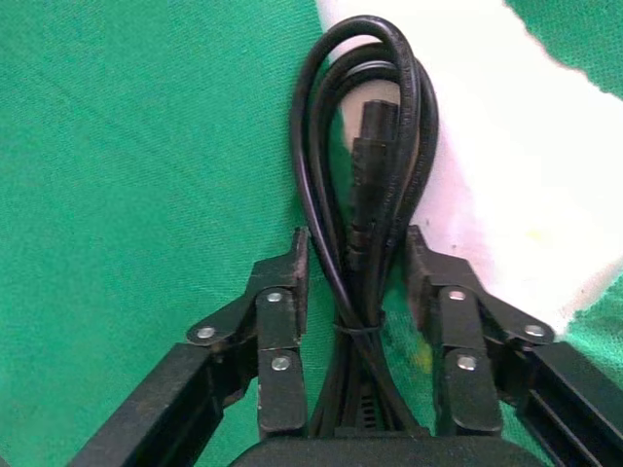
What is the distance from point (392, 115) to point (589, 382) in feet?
0.336

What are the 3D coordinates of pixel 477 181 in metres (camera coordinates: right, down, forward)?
(0.063, -0.020, 0.158)

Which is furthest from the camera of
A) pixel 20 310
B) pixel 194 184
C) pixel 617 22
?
pixel 20 310

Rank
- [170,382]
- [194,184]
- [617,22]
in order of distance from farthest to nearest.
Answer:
[194,184] → [617,22] → [170,382]

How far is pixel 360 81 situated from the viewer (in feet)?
0.535

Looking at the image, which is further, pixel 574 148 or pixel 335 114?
pixel 335 114

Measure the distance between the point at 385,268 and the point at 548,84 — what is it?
86mm

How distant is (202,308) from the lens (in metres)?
0.231

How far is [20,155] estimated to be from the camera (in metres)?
0.258

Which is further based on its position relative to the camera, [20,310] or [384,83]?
[20,310]

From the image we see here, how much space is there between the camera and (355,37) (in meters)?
0.162

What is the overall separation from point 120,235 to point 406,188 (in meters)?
0.169

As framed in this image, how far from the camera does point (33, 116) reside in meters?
0.245

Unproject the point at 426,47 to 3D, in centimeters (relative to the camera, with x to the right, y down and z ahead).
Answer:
(4.3, -6.9, 15.5)

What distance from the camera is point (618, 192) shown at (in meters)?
0.142

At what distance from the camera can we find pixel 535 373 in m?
0.098

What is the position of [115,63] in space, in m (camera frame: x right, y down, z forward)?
(-0.097, -0.084, 0.214)

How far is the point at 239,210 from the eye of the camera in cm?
20.7

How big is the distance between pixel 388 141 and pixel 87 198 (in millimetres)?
182

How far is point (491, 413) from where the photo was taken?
8.0 cm

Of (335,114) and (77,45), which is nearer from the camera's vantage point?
(335,114)

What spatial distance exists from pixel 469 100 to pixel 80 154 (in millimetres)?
204

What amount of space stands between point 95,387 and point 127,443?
244 mm
